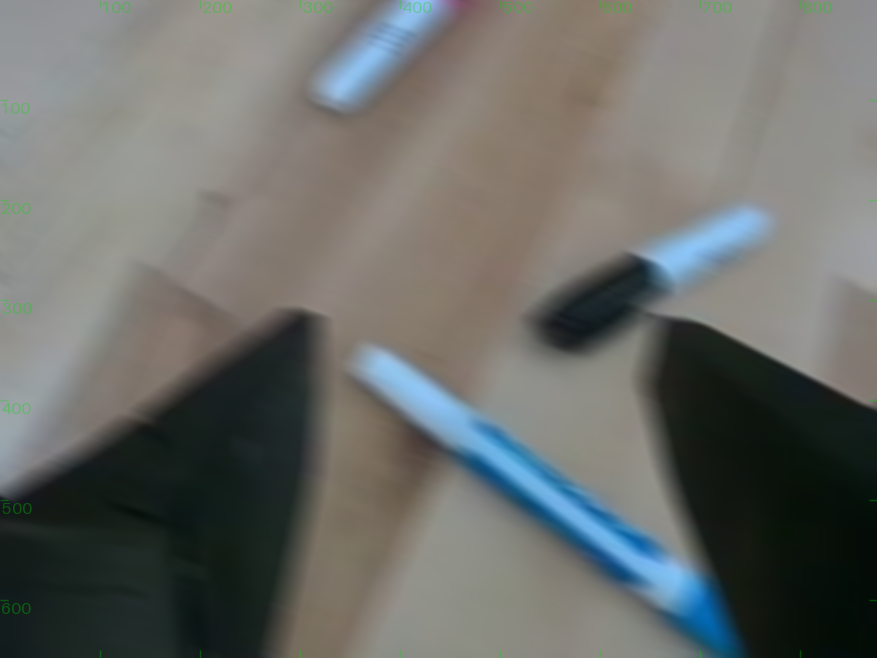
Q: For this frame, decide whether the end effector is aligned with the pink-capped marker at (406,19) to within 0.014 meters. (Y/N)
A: N
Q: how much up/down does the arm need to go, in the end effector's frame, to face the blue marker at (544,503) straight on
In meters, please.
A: 0.07 meters down
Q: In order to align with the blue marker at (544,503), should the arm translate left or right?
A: Right
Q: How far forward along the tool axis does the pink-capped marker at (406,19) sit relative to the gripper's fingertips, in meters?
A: Approx. 0.15 meters
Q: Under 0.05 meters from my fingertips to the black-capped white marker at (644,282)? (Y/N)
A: N
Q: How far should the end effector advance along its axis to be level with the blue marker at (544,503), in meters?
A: Approx. 0.06 meters
